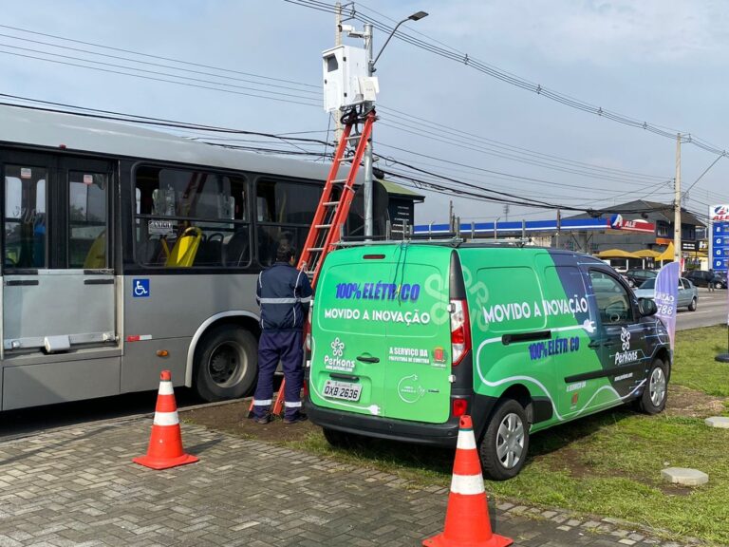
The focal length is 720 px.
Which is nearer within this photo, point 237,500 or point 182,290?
point 237,500

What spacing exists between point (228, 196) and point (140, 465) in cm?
416

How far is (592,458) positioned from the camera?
662 cm

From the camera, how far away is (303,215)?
1050cm

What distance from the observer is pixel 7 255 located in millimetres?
7449

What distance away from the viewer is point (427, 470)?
6.23m

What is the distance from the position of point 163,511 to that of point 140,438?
237 cm

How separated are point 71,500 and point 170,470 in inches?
38.5

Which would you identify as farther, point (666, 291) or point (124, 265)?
point (666, 291)

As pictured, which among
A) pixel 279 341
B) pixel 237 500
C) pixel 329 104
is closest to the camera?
pixel 237 500

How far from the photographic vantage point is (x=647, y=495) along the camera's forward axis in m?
5.53

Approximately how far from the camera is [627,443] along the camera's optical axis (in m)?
7.12

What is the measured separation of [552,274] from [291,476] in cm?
303

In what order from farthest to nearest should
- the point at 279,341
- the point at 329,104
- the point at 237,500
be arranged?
the point at 329,104 > the point at 279,341 > the point at 237,500

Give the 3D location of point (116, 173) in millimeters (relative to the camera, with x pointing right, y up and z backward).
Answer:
(-2915, 1176, -8398)

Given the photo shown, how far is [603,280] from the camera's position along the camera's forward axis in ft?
25.1

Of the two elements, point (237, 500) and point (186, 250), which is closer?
point (237, 500)

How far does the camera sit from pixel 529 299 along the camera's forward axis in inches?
249

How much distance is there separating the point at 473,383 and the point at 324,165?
20.5 ft

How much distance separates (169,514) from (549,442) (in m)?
3.88

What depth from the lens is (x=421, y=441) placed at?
567cm

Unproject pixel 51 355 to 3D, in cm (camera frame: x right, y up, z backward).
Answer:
(-333, -87, -761)

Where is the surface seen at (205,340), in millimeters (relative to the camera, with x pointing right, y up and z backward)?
(-2048, -862, -9211)
